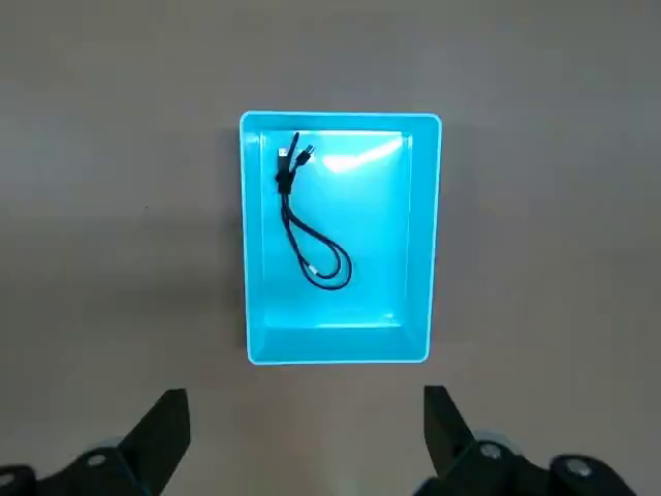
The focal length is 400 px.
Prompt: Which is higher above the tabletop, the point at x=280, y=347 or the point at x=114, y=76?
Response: point at x=280, y=347

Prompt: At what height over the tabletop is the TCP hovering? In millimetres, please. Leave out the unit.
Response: 447

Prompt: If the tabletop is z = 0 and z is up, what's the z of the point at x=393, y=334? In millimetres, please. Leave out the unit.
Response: 27

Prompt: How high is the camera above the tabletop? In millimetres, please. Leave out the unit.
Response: 589

